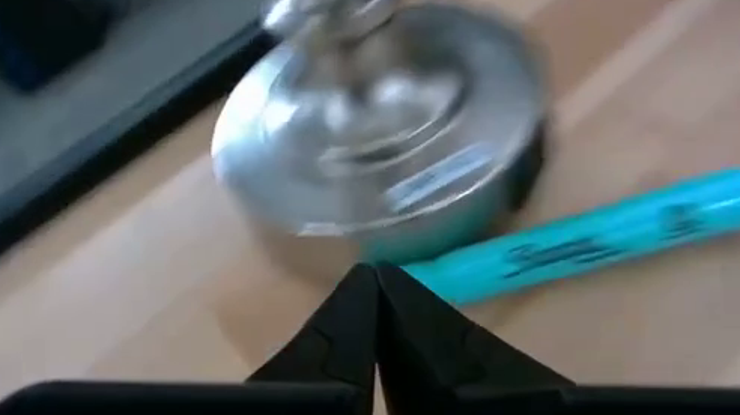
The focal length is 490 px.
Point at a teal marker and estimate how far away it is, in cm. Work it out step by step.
Location: (713, 205)
Opposite edges: (583, 213), (598, 267)
Size in the image = √((598 − 583)² + (267 − 213)²) = 56 px
True size ≈ 1.7 cm
Distance from the camera = focal length × true size ÷ size in the image = 490 × 1.7 ÷ 56 = 14.9 cm
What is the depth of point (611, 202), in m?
0.17
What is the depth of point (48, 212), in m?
0.25
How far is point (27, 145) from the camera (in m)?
1.56
